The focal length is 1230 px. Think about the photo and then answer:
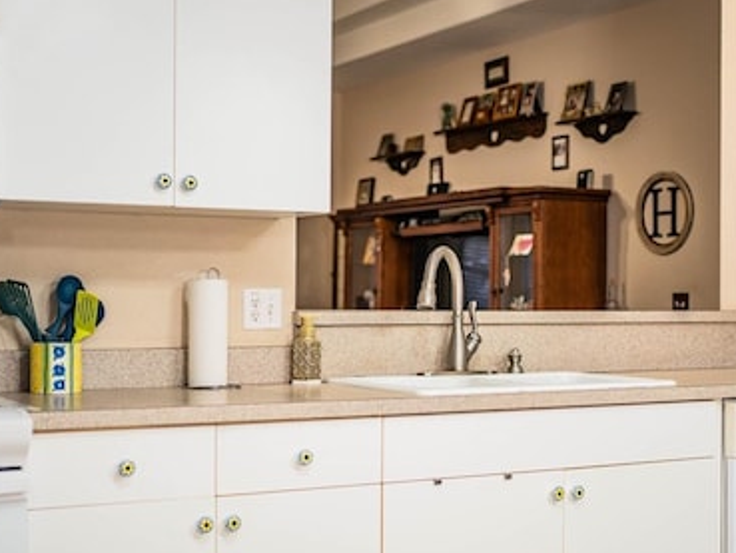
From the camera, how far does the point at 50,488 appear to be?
7.70 ft

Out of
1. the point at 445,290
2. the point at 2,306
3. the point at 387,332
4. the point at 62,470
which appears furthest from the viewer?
the point at 445,290

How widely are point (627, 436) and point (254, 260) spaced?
40.8 inches

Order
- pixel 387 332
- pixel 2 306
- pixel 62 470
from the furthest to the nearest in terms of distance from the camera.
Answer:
pixel 387 332, pixel 2 306, pixel 62 470

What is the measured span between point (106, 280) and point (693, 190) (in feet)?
12.3

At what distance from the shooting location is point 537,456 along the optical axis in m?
2.88

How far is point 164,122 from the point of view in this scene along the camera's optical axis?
2.77m

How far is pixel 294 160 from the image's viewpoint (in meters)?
2.91

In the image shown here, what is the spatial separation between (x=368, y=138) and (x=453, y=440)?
632 centimetres

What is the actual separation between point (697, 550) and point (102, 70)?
187 cm

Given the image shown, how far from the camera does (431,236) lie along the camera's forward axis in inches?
280

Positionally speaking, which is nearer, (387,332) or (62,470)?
(62,470)

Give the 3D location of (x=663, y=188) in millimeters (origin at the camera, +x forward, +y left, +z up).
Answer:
(6141, -1479, 440)

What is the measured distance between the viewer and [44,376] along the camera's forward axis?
278 cm

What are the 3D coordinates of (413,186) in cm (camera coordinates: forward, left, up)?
(830, -31, 60)

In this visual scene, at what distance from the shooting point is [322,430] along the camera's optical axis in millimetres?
2627

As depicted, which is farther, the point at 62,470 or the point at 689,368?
the point at 689,368

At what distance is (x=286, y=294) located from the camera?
125 inches

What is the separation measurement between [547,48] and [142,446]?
16.7 feet

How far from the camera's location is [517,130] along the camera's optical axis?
721 centimetres

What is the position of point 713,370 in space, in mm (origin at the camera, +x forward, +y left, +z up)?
(3780, -1070, -290)

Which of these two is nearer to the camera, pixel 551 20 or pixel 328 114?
pixel 328 114

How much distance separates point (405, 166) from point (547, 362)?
16.1 ft
